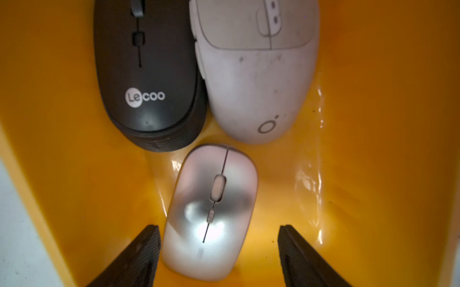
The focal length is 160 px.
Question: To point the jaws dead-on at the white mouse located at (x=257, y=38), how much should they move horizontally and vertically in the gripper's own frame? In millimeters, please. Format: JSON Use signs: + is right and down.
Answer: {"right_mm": 15, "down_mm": -95}

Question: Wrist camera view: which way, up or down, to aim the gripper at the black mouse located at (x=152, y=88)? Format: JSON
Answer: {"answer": "up"}

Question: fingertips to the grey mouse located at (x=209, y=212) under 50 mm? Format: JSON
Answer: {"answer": true}

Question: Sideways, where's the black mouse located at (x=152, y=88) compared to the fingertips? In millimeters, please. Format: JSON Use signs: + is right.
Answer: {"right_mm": -39}

